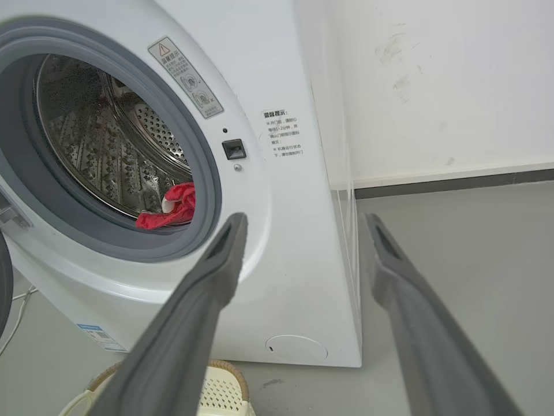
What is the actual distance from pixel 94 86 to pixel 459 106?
3.006 feet

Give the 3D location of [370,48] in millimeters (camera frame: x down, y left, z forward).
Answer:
(-420, -246, 725)

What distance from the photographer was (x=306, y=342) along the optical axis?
1.676ft

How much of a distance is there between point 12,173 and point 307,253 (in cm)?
44.4

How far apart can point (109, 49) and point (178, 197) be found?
0.827 ft

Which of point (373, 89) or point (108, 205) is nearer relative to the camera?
point (108, 205)

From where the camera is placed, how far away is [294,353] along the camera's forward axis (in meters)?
0.543

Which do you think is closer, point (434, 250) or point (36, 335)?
point (434, 250)

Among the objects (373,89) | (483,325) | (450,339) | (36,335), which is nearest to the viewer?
(450,339)

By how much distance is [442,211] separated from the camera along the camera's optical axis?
2.753 feet

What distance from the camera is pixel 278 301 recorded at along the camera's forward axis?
17.70 inches

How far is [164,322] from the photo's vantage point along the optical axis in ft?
0.232

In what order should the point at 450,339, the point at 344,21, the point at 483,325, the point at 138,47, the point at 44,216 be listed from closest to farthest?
the point at 450,339 → the point at 138,47 → the point at 44,216 → the point at 483,325 → the point at 344,21

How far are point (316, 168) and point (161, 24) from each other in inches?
7.67

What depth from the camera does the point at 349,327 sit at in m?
0.461

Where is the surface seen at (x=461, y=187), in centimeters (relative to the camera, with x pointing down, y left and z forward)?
(-6.8, -60.8, 89.0)

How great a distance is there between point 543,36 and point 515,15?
88 millimetres

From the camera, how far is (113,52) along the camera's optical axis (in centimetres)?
28.6

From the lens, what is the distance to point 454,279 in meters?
0.649

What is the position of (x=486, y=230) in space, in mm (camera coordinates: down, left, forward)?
(63, -572, 732)

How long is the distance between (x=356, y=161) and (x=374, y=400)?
0.663 m

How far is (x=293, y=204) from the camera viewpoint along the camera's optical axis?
329 millimetres

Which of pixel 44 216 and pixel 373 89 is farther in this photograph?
pixel 373 89
